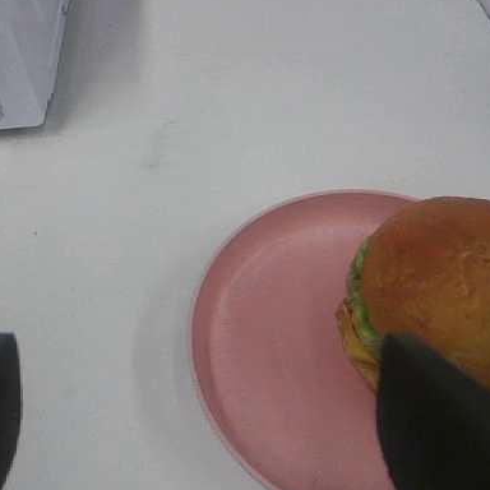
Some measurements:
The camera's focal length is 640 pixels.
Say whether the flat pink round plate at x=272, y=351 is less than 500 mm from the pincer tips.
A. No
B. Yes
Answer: B
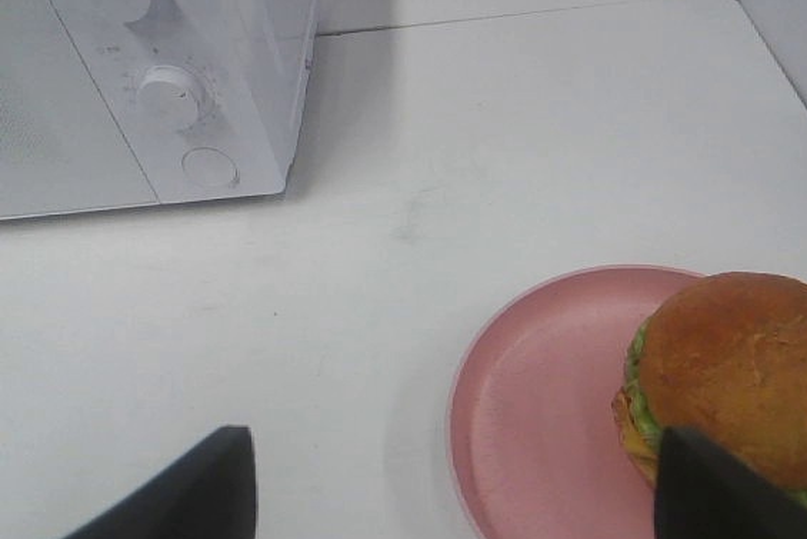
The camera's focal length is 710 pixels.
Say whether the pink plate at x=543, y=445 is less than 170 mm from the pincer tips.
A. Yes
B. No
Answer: B
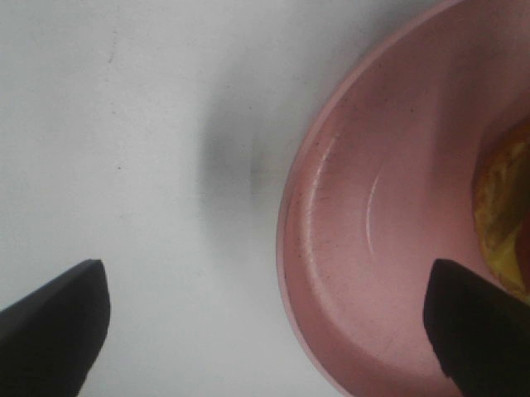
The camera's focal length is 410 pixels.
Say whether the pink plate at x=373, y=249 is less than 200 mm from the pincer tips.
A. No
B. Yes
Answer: B
